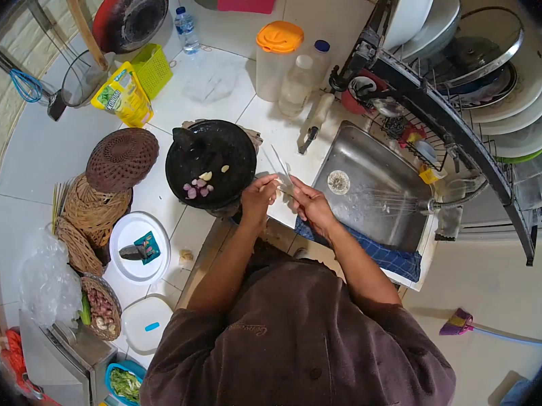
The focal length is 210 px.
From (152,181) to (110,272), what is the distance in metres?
0.37

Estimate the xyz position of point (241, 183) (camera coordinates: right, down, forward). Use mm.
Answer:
(-77, -51, 546)

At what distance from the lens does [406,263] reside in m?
0.59

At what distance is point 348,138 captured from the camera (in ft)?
2.40

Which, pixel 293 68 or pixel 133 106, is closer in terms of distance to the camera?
pixel 293 68

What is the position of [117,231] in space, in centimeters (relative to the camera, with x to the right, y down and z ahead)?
(-45.4, 8.7, 49.1)

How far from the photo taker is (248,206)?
446 mm

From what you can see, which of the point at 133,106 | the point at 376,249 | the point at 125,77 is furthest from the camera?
the point at 376,249

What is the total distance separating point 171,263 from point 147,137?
15.38 inches

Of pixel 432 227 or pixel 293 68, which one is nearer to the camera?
pixel 293 68

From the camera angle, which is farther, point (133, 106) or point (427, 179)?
point (427, 179)

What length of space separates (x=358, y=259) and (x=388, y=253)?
0.31 meters

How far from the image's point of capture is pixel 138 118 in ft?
1.67

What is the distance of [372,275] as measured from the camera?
36.0cm

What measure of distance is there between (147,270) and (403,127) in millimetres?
844

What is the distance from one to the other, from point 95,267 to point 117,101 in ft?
1.58

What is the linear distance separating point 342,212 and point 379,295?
429 mm

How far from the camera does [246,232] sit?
42.5cm

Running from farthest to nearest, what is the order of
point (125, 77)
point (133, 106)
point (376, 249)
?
point (376, 249), point (133, 106), point (125, 77)

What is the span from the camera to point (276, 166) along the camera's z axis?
1.951 feet

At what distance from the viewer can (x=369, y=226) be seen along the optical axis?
2.465 feet

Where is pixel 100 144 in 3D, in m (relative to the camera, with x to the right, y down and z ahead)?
(-0.528, -0.179, 0.466)

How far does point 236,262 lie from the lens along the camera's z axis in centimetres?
40.6
